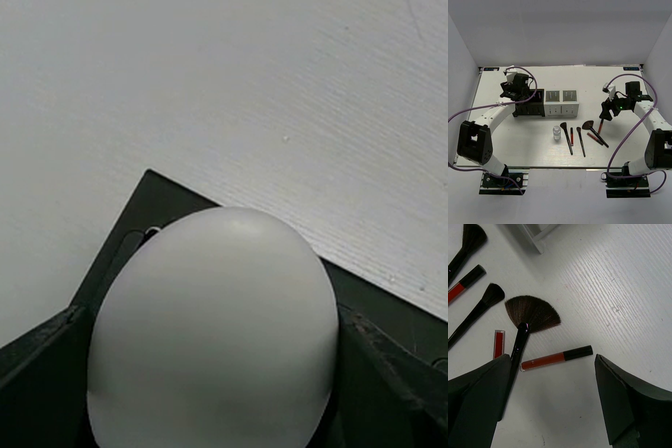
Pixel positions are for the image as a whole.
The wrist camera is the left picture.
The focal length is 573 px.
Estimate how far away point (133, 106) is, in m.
0.317
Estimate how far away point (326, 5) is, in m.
0.331
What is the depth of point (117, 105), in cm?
31.7
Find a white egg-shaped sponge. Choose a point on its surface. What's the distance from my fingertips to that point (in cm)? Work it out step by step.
Where the fingertips would meet: at (211, 322), depth ≈ 14.9 cm
White egg-shaped sponge: at (211, 319), depth ≈ 13.0 cm
Forward = object depth − fingertip depth = 13.0 − 14.9 = -1.9 cm
Right of the fingertips ≈ 0.1 cm
Down from the fingertips ≈ -0.3 cm
Distance = √(forward² + right² + down²) = √((-1.9)² + 0.1² + (-0.3)²) = 1.9 cm
